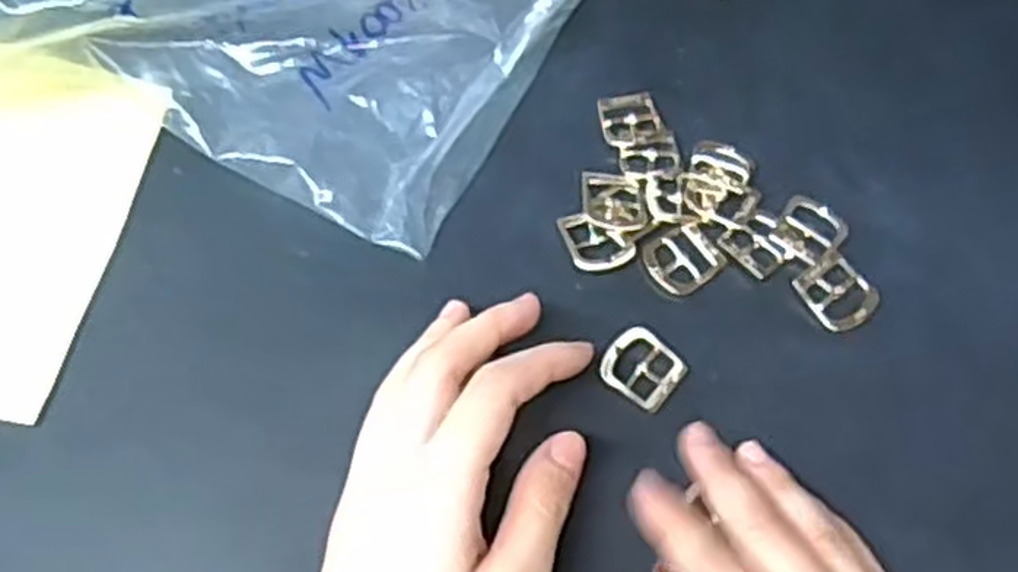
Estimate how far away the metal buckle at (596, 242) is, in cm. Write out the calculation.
Edge pixels: (563, 241), (635, 241)
Real size ~ 2.8 cm
Size in the image = 635 - 563 = 72 px
Focal length ~ 1000 px
Distance from the camera = focal length * real size / size in the image = 1000 * 2.8 / 72 = 38.9 cm
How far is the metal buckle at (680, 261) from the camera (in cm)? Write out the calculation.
Edge pixels: (652, 281), (710, 240)
Real size ~ 2.7 cm
Size in the image = sqrt((710 - 652)**2 + (281 - 240)**2) = 71 px
Distance from the camera = focal length * real size / size in the image = 1000 * 2.7 / 71 = 38.0 cm
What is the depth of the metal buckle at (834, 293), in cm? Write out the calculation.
Edge pixels: (811, 265), (862, 324)
Real size ~ 2.9 cm
Size in the image = sqrt((862 - 811)**2 + (324 - 265)**2) = 78 px
Distance from the camera = focal length * real size / size in the image = 1000 * 2.9 / 78 = 37.2 cm
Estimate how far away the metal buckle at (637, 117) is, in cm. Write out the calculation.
Edge pixels: (600, 127), (660, 117)
Real size ~ 2.5 cm
Size in the image = sqrt((660 - 600)**2 + (127 - 117)**2) = 61 px
Distance from the camera = focal length * real size / size in the image = 1000 * 2.5 / 61 = 41.0 cm
